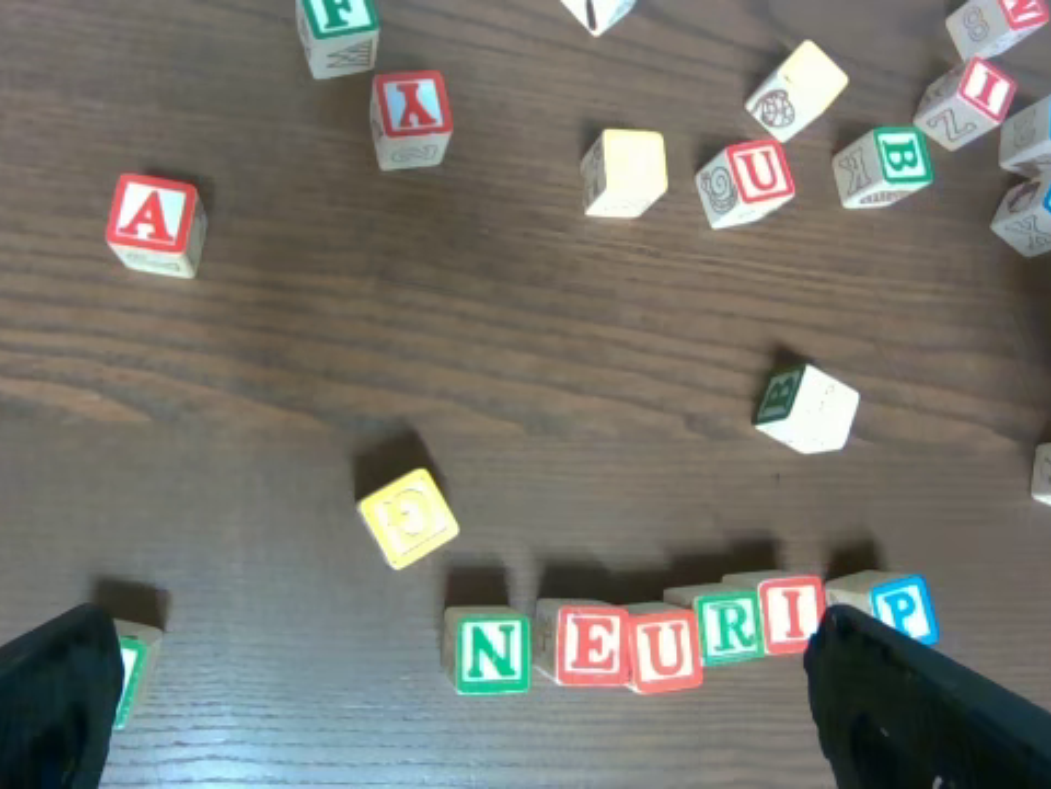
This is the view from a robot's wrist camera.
Please work out how wide the yellow-sided cube at pixel (406,516) is. Report lengths in mm. No need to be exact. Format: JSON
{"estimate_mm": 30}
How far is the yellow cube at pixel (795,95) from the yellow-sided cube at pixel (406,516) in mm? No need to be exact. Format: JSON
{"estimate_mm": 280}
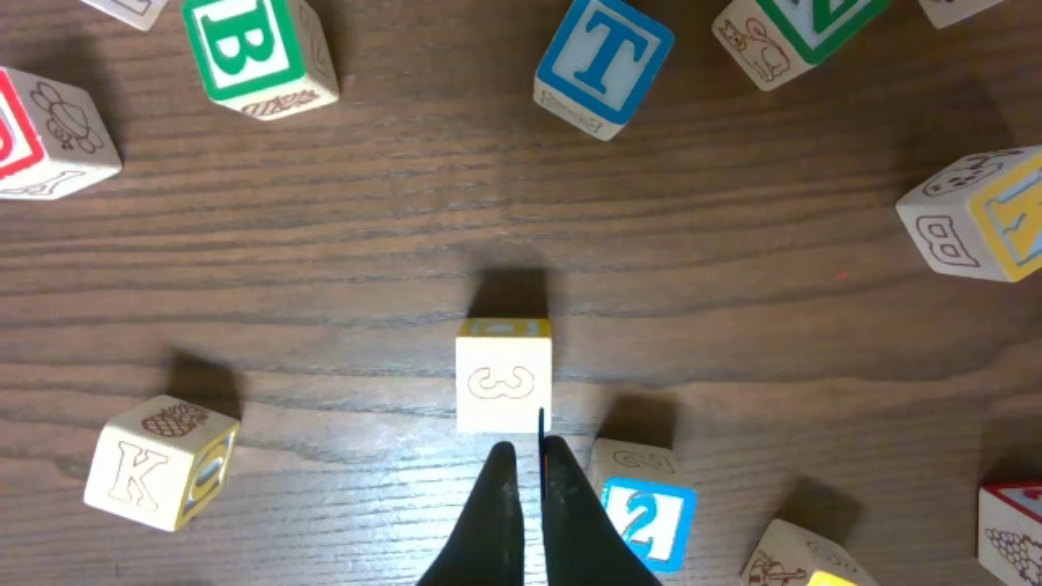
Please work out how wide the yellow-faced cube at pixel (157,477) is. Report lengths in mm. No need to be exact. Format: JSON
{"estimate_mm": 42}
How far is the blue-lettered cube at pixel (609,48) from the yellow-sided cube at pixel (971,212) in mm? No need to be exact. Format: JSON
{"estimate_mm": 115}
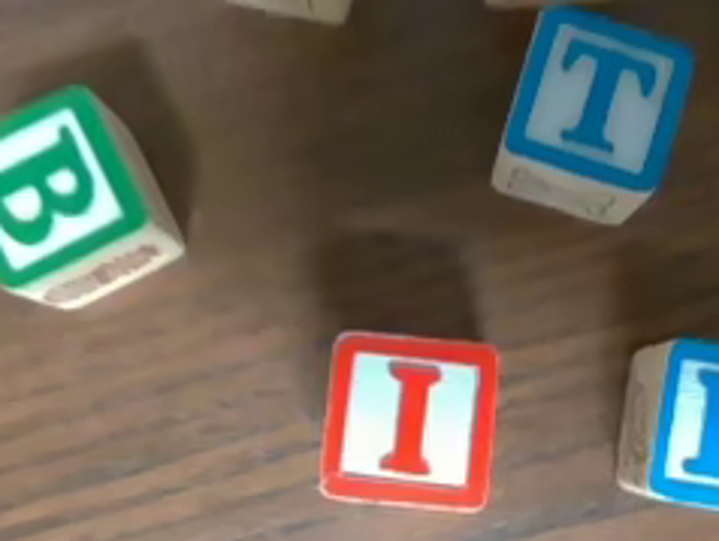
Please work out how wide the blue-lettered cube at pixel (602,80) is. Report lengths in mm. No need to be exact. Format: JSON
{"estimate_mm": 30}
How far is the block at pixel (415,385) from the blue-lettered cube at pixel (602,80) in mm? No need to be exact. Format: JSON
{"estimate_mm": 66}
